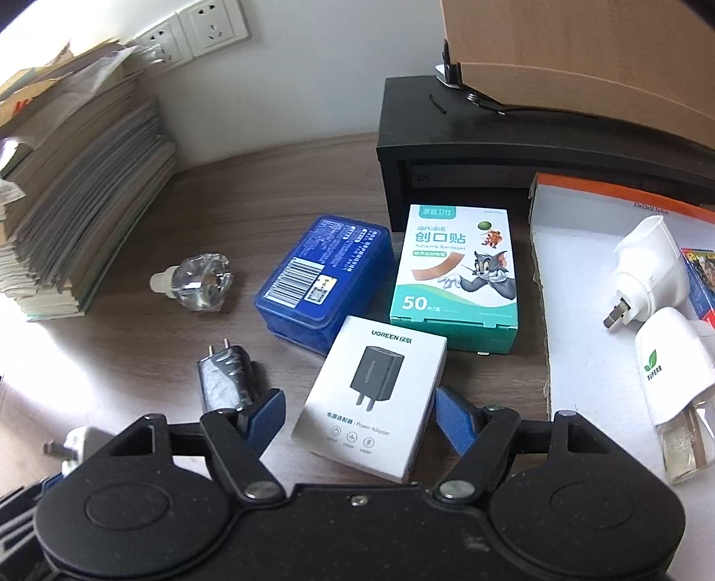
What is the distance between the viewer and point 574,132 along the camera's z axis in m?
0.187

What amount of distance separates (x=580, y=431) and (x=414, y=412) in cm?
8.5

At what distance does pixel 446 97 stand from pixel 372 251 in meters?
0.172

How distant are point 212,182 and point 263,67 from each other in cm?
16.8

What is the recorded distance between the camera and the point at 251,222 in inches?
12.09

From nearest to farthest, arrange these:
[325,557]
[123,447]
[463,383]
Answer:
[325,557]
[123,447]
[463,383]

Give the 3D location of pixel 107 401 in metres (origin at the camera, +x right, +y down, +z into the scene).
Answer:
(-0.209, 0.074, 0.212)

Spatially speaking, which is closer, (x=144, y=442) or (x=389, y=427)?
(x=144, y=442)

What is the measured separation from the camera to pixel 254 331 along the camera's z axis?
227mm

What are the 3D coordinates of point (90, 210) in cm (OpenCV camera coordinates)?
(-31.3, -11.9, 28.0)

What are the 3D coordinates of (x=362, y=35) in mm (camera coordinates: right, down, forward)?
(3, -319, 286)

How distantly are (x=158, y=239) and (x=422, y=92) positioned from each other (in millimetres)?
325

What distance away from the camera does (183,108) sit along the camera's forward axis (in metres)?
0.368

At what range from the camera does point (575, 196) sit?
0.202 m

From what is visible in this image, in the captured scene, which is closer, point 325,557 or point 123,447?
point 325,557

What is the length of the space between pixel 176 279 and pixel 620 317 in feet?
1.026

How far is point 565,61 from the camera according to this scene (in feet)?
0.567

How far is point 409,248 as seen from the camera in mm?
203

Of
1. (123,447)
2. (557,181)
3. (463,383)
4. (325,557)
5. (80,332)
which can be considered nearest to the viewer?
(325,557)

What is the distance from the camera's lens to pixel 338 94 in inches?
13.87

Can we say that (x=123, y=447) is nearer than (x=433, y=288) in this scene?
Yes

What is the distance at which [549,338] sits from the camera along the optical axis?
0.589ft

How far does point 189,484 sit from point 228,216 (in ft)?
1.054
